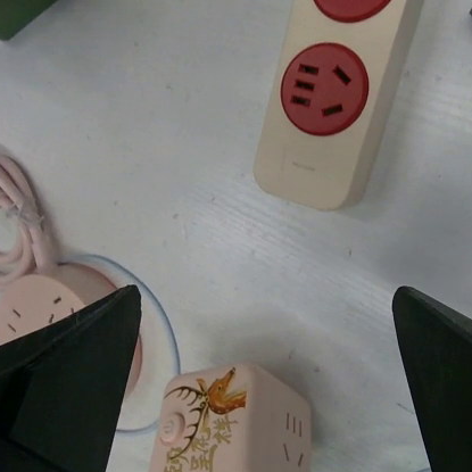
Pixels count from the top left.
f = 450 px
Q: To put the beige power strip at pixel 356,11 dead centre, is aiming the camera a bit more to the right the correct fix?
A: yes
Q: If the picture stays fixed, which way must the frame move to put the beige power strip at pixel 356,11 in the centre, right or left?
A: right
